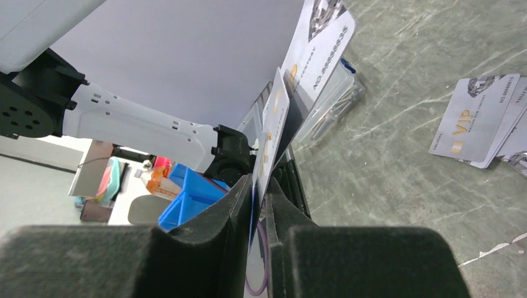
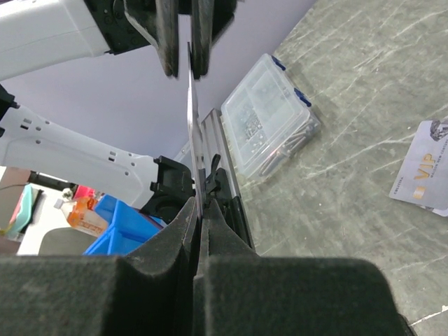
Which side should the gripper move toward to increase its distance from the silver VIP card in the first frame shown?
left
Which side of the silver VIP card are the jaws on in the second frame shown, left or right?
left
